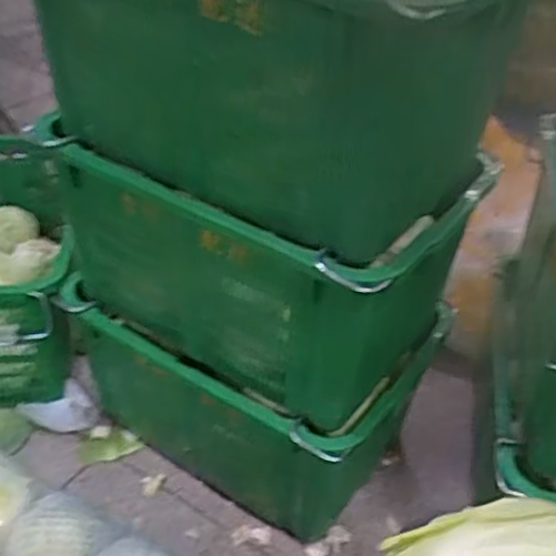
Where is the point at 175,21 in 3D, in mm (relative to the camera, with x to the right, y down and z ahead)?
(-119, -301, 812)

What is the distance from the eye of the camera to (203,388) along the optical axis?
1.190 meters

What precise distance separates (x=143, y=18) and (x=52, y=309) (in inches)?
25.94

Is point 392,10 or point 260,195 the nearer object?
point 392,10

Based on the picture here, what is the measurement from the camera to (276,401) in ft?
3.825

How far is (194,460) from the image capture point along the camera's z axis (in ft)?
4.687

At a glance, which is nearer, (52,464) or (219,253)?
(219,253)

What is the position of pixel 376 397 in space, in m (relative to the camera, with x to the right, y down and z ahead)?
(0.176, 0.214, 1.210)

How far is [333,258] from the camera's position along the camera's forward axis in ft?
3.031

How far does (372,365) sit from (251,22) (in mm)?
736

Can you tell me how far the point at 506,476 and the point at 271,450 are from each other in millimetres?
448

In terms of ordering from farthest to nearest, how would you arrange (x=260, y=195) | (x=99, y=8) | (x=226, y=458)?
1. (x=226, y=458)
2. (x=260, y=195)
3. (x=99, y=8)

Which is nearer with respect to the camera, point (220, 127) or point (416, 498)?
point (220, 127)

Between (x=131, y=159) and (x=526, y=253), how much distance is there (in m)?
0.899

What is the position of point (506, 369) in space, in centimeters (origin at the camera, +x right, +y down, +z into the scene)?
(48.8, 19.4, 144.0)

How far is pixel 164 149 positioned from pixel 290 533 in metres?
0.834

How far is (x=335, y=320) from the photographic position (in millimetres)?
1131

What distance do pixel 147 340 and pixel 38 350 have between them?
0.308 m

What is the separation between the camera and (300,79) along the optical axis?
766 mm

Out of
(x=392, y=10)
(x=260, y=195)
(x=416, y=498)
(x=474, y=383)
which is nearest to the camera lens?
(x=392, y=10)

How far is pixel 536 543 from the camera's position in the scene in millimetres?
242

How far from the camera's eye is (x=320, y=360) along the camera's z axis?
4.035 feet

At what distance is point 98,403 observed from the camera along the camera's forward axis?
1.539m
